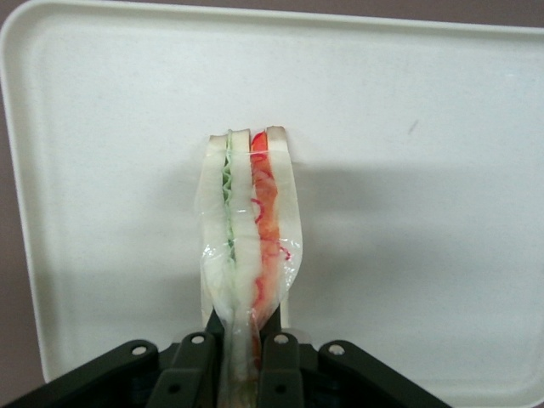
(1) From this vantage point, how far off is the point at (255, 289)?
Solution: 13.3 cm
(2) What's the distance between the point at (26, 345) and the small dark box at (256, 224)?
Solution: Not visible
(3) What is the depth value of the point at (342, 251)?
Solution: 22.7 cm
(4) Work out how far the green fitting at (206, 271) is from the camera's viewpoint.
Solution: Green fitting not found
(5) Tell me if the wrapped wedge is beyond 10 cm from the camera.
Solution: Yep
(6) Give me the range from the camera to the tray at (425, 169).
Solution: 21.8 cm
